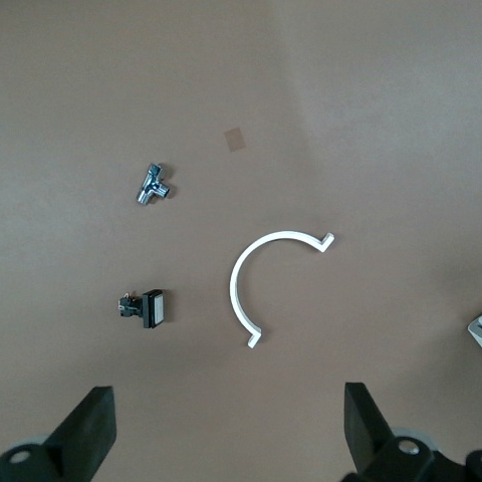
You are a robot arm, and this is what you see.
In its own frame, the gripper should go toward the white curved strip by 4.8 cm to the right and 4.2 cm up.
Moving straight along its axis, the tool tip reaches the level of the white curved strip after 39.0 cm.
